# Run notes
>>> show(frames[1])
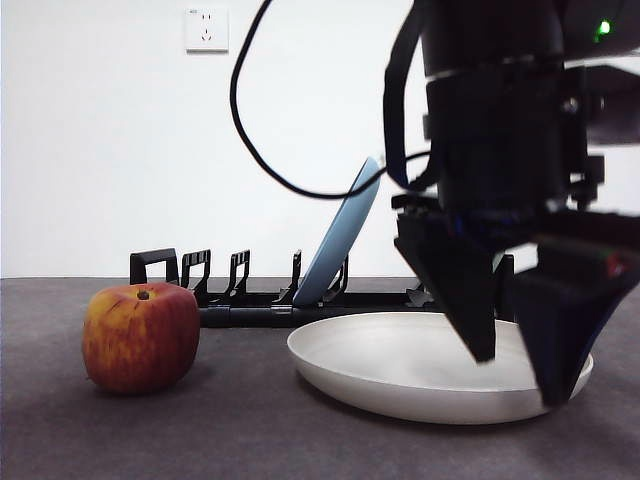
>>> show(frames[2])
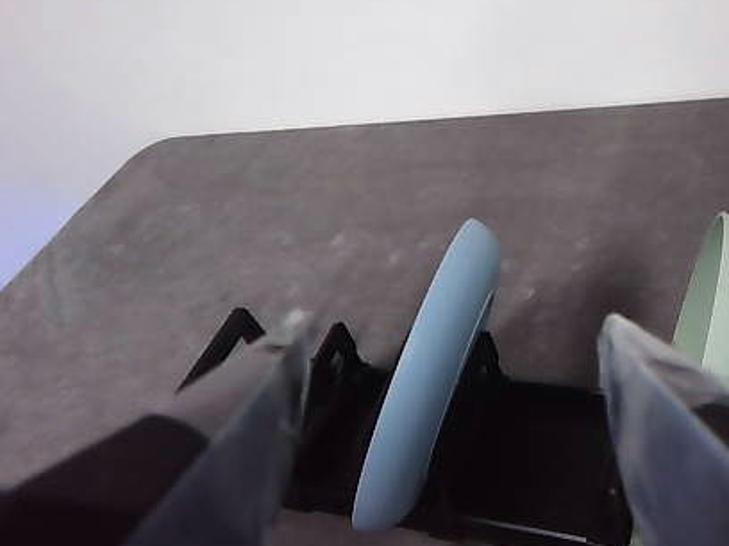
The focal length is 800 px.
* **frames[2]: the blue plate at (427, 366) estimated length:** 18 cm
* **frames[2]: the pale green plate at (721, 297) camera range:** 36 cm
